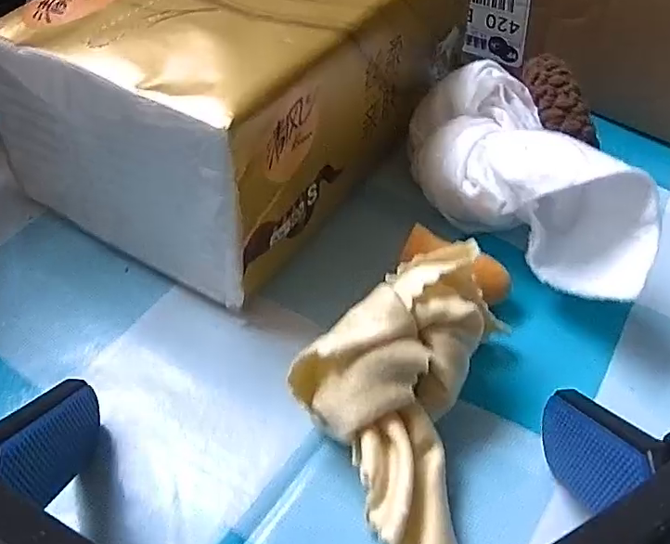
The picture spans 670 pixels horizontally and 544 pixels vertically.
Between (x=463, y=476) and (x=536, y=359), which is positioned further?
(x=536, y=359)

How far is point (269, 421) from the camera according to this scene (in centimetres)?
15.8

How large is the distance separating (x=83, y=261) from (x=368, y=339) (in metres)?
0.094

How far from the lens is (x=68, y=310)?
17.7cm

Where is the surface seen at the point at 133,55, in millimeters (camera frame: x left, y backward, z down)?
(48, -153, -51)

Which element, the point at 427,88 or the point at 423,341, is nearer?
the point at 423,341

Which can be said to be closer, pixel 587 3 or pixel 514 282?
pixel 514 282

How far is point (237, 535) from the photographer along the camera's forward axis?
0.451ft

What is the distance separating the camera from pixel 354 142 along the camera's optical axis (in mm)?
192

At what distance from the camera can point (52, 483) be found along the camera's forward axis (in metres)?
0.112

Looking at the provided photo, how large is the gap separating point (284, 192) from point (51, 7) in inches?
3.41

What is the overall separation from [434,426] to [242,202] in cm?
6.8

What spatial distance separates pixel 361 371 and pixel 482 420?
39mm

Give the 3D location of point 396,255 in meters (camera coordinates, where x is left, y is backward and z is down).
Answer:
(-0.017, -0.196, -0.005)

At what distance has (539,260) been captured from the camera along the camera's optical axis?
17.4 centimetres

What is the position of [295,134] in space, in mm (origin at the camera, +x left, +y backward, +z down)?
(9, -159, -32)

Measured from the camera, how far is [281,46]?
0.157 meters

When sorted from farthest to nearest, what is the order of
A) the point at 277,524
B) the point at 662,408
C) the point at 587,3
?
the point at 587,3
the point at 662,408
the point at 277,524

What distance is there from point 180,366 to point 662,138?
7.61 inches

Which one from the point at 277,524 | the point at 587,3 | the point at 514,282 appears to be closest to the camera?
the point at 277,524

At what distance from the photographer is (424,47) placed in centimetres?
20.9

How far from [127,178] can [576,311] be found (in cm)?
12.5

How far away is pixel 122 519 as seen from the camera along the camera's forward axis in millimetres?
138
